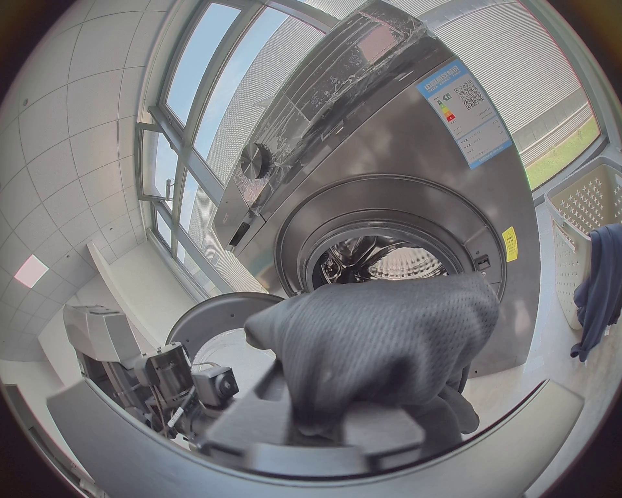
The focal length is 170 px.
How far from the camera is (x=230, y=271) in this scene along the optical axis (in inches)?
89.96

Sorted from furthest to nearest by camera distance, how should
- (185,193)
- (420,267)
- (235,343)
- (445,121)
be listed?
(185,193) → (420,267) → (235,343) → (445,121)

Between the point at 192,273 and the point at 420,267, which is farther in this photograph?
the point at 192,273

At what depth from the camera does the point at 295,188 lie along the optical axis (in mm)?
252

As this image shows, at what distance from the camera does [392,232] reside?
0.225 m

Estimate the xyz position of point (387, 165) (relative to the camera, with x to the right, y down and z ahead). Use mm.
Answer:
(92, -99, 179)

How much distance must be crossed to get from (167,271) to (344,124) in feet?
14.344

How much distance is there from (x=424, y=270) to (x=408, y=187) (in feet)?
1.482

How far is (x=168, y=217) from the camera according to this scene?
2.315 metres

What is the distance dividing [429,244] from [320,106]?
233 mm

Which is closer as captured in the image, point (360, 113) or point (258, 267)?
point (360, 113)

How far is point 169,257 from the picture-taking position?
311.9 centimetres

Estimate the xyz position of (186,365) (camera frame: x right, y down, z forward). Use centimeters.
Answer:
(-14.0, 13.2, 13.6)

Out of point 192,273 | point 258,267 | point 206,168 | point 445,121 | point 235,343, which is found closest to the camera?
point 445,121

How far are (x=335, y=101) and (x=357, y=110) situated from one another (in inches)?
1.05

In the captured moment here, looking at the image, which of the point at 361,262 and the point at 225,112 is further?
the point at 225,112

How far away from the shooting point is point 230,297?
0.362 meters

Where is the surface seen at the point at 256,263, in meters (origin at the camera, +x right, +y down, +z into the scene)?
(-0.145, 0.040, 0.427)

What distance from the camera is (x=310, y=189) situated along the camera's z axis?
24.3 centimetres

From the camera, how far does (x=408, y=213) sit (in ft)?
0.679

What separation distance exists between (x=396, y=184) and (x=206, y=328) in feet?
1.506

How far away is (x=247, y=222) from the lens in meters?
0.343

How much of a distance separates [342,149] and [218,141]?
1.535m
